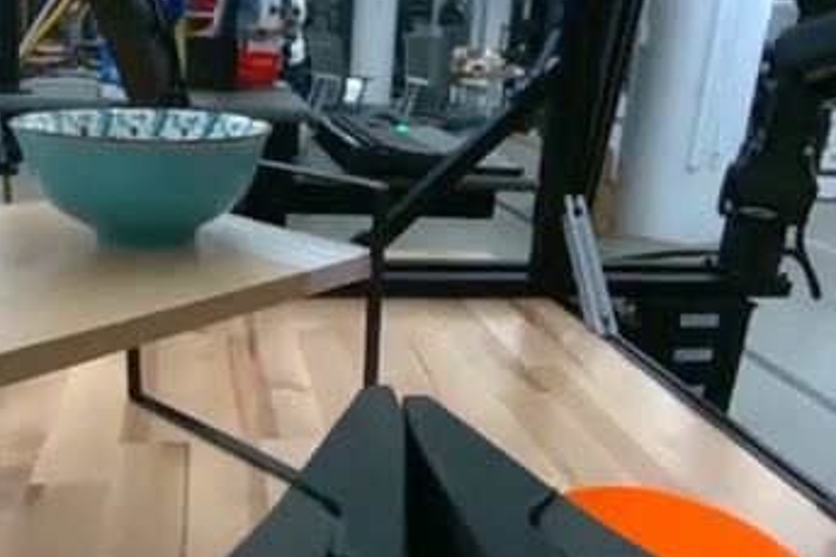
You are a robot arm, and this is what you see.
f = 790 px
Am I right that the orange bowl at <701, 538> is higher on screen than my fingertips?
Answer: No.
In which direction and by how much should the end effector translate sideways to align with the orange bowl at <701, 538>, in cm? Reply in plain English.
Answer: To line the gripper up with the orange bowl at <701, 538>, it needs to move 15.2 centimetres to the right.
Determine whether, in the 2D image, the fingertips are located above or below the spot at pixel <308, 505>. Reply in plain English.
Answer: The fingertips appear above the spot at pixel <308, 505> in the 2D image.
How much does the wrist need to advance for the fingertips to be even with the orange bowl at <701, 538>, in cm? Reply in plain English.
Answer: In the gripper's forward direction, the gap from the tips to the orange bowl at <701, 538> measures 19.6 centimetres.
